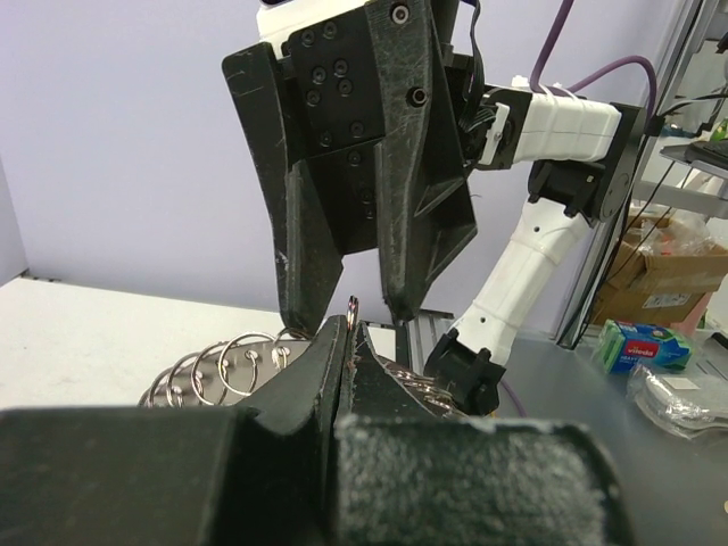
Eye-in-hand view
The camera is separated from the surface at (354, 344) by 5 inches.
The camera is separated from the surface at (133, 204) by 32 inches.
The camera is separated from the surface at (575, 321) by 32 inches.
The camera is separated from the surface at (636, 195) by 28 inches.
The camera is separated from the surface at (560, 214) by 20 inches.
